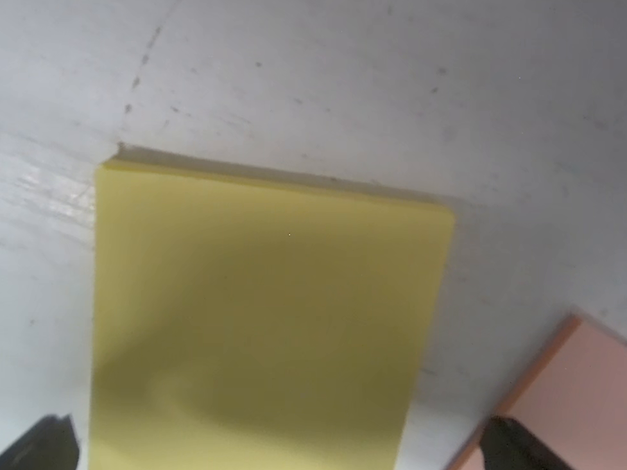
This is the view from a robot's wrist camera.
Q: Are the gripper fingertips closer than 2 cm to the yellow sticky note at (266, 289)? Answer yes or no.
A: No.
